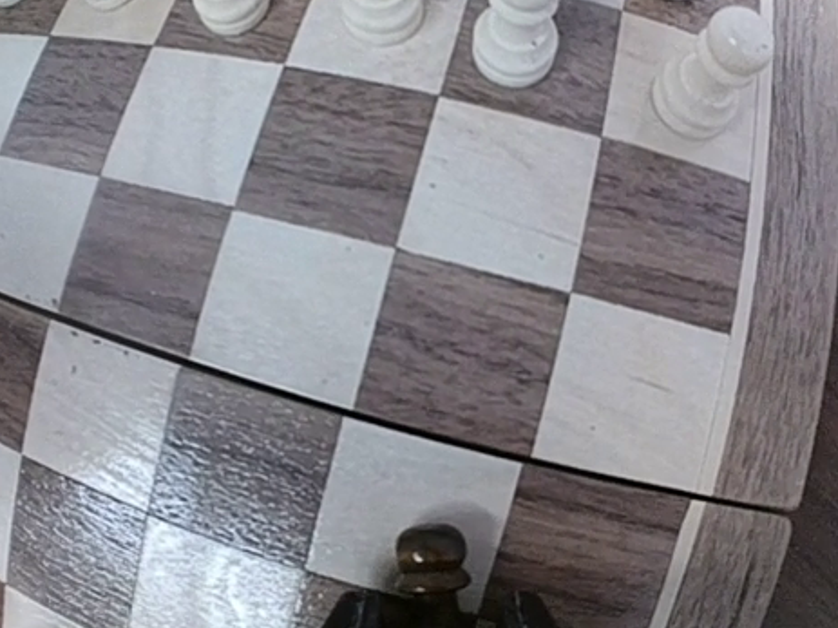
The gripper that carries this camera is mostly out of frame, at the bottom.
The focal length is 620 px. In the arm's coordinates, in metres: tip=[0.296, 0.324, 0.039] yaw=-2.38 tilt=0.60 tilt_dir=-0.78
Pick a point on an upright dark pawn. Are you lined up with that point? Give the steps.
Upright dark pawn: at (435, 614)
Where the gripper would land, going straight down: (440, 622)
Error right in the image ≈ -0.001 m
Error up in the image ≈ 0.002 m
Image right, in the arm's axes = (cos(yaw), sin(yaw)) = (cos(-2.38), sin(-2.38)) = (-0.724, -0.690)
Image up, in the arm's axes = (-sin(yaw), cos(yaw)) = (0.690, -0.724)
Move = error right × image right + error up × image up = -0.001 × (-0.724, -0.690) + 0.002 × (0.690, -0.724) = (0.002, -0.001) m
New position = tip + move = (0.296, 0.324) + (0.002, -0.001) = (0.298, 0.323) m
Distance to move = √(0.002² + (-0.001)²) = 0.002 m
Lined up (within 0.02 m)? 0.002 < 0.02, so yes
